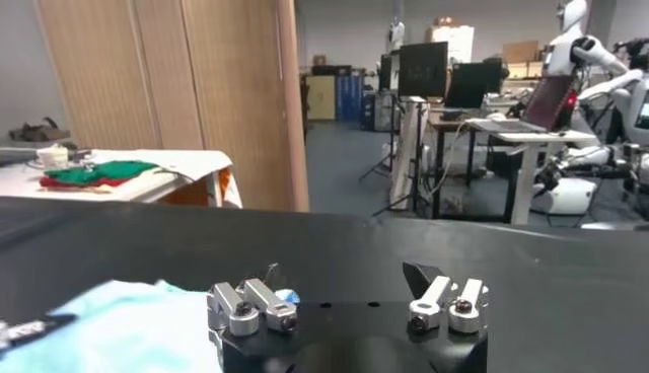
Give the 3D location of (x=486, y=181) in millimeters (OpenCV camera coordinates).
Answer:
(1611, -100, 3347)

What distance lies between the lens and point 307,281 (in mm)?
479

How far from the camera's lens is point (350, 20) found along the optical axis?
6.571 metres

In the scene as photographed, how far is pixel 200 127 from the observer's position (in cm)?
190.4

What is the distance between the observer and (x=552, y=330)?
0.371m

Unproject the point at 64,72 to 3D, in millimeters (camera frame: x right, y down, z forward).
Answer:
(-1693, -772, 2136)

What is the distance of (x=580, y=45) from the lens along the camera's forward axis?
2174 millimetres

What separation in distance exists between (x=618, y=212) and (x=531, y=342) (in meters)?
2.964

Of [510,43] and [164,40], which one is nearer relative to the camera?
[164,40]

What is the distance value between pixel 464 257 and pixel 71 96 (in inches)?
103.85

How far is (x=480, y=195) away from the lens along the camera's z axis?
9.898 feet

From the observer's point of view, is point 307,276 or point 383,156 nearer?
point 307,276

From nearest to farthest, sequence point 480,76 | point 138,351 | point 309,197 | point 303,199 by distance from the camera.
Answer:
point 138,351
point 303,199
point 309,197
point 480,76

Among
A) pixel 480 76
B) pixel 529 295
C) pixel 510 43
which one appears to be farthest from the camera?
pixel 510 43

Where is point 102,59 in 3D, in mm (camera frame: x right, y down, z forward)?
(-1402, -832, 2074)

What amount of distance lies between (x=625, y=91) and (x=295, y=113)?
155.8 cm

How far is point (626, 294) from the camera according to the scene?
1.394ft

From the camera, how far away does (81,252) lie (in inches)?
22.81

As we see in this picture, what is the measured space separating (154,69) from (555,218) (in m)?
2.954

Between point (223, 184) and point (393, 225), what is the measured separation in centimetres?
95.0

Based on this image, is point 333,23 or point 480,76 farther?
point 333,23

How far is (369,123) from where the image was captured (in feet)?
20.822
